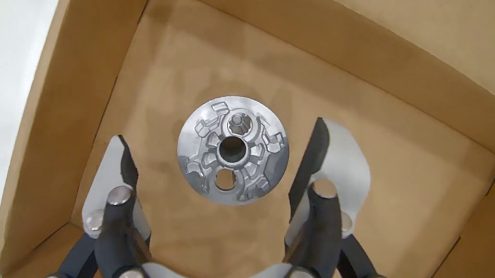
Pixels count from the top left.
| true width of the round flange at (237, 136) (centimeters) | 5.4 |
